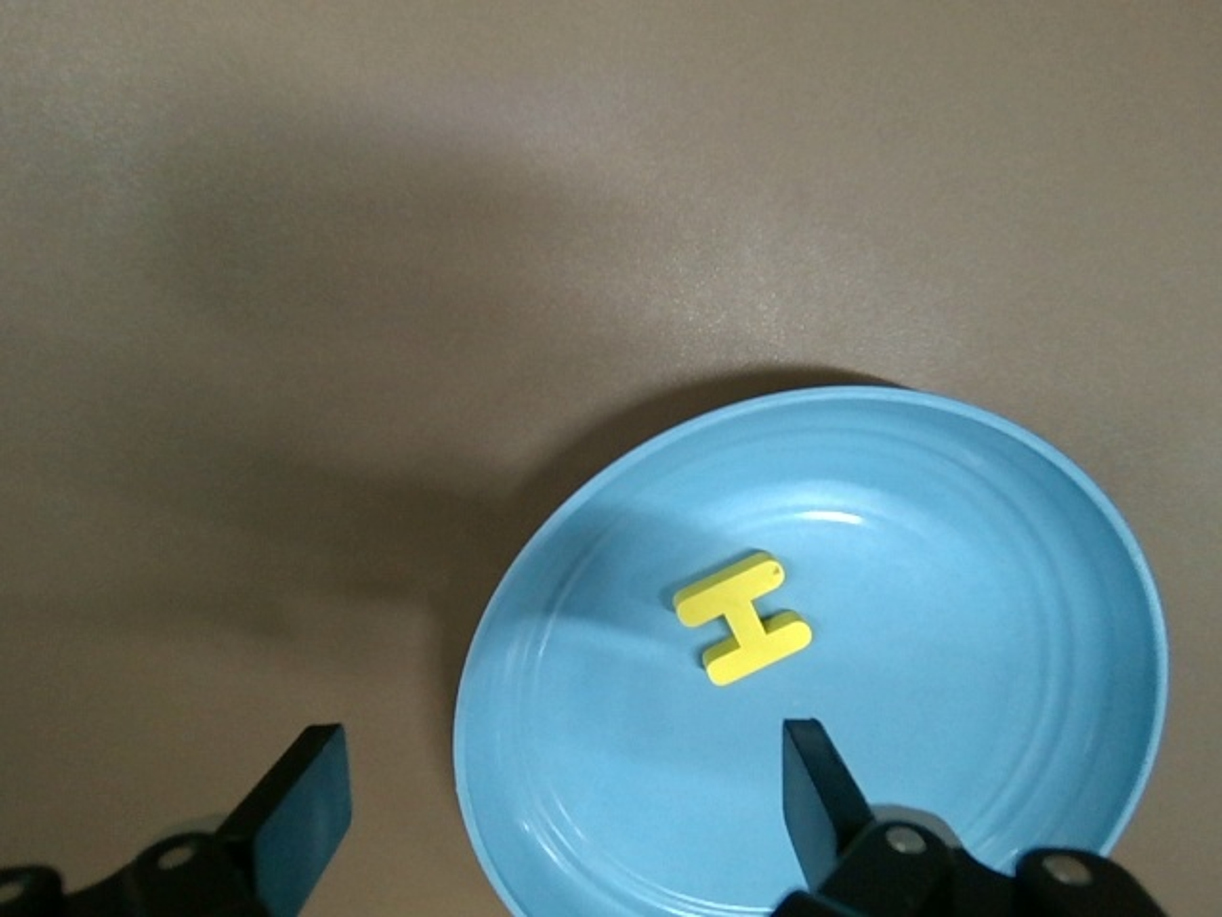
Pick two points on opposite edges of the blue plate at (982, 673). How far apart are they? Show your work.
True span ~ 18.6 cm
Edge pixels: (457, 709), (1154, 584)
Span in pixels = sqrt((1154 - 457)**2 + (709 - 584)**2) = 708 px
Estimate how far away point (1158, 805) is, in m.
0.245
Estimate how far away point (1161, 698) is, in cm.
20.3
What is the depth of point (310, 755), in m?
0.133
